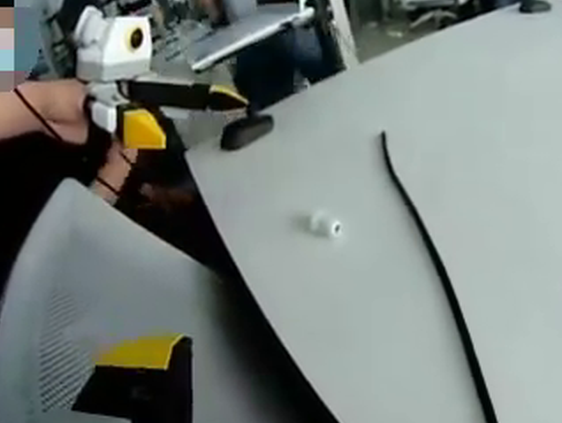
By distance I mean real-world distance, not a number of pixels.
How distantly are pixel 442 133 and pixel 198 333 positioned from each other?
36.7 centimetres

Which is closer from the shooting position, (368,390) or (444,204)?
(368,390)

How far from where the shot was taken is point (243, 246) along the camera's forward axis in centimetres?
40.5

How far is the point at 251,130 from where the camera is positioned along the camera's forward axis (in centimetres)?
60.5

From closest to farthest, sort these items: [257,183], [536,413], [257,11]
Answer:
[536,413] < [257,183] < [257,11]

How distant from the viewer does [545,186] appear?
0.293 meters

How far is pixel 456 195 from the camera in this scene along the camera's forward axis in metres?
0.337

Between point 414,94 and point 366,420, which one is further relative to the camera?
point 414,94

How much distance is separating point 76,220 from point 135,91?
144 mm

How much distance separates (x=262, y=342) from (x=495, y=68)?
0.562 metres

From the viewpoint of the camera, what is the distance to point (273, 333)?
1.024 ft

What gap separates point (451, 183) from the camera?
1.161 ft

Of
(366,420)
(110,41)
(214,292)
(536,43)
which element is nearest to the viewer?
(366,420)

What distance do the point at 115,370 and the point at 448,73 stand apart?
0.649 m

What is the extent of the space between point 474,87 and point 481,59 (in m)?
0.141

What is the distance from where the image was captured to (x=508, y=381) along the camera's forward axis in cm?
18.8

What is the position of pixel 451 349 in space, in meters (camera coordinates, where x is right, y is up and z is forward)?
(0.110, -0.099, 0.226)

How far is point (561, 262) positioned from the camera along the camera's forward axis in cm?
22.9

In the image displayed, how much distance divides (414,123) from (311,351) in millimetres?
344

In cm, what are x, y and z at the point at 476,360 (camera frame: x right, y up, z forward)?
(12.2, -10.4, 21.1)

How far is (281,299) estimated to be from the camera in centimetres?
32.6

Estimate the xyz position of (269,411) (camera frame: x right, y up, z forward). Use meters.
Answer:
(-0.018, -0.154, 0.263)

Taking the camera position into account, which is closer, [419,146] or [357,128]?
[419,146]
